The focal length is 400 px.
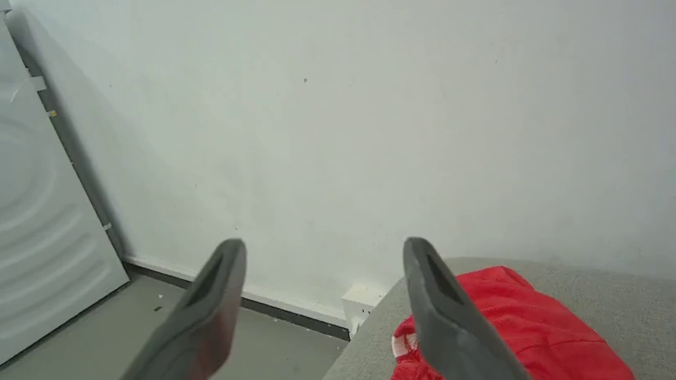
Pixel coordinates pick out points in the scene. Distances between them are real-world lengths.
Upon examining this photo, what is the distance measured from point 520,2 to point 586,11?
6.7 centimetres

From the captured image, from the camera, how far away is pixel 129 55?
34.38 inches

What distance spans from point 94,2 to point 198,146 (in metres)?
0.37

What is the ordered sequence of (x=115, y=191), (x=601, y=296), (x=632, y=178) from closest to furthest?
(x=601, y=296)
(x=632, y=178)
(x=115, y=191)

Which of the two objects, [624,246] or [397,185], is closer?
[624,246]

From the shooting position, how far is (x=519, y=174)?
54.2cm

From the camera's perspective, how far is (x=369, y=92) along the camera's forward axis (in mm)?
598

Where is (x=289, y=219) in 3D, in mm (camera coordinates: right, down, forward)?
(-104, 64, 861)

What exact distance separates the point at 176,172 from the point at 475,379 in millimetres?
1035

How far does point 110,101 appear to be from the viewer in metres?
1.01

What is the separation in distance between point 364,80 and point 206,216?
61.0 centimetres

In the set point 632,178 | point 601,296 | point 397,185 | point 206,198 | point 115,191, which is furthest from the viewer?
point 115,191

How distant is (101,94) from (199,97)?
37.6 centimetres

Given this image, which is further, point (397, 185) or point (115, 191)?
point (115, 191)

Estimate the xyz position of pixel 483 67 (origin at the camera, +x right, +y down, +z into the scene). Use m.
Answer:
(0.179, -0.152, 0.496)

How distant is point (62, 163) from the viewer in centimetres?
104.0

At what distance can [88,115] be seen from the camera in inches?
41.68

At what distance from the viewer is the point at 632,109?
1.418 ft

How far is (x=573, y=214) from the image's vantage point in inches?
20.88

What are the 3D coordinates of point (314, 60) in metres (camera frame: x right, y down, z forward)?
(-0.037, -0.201, 0.623)

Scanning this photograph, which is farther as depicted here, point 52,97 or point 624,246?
point 52,97

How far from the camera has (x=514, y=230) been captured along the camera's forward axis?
0.59 meters

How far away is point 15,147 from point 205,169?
1.520ft
